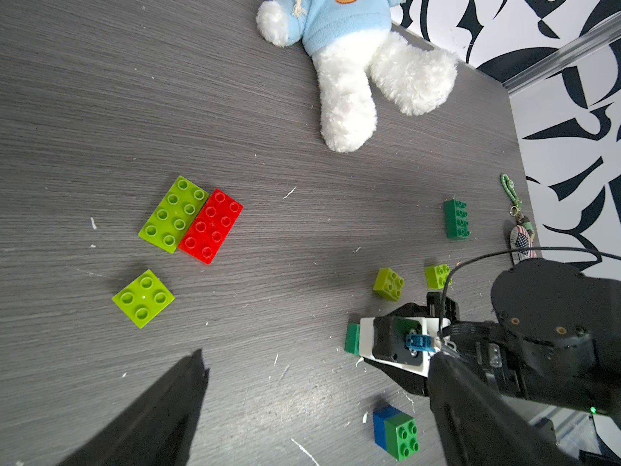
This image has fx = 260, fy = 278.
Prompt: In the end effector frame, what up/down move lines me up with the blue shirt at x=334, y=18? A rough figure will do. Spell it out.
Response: Up six inches

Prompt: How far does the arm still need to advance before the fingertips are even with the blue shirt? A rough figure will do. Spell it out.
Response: Thirteen inches

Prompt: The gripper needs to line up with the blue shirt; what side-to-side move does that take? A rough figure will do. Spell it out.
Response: Right one inch

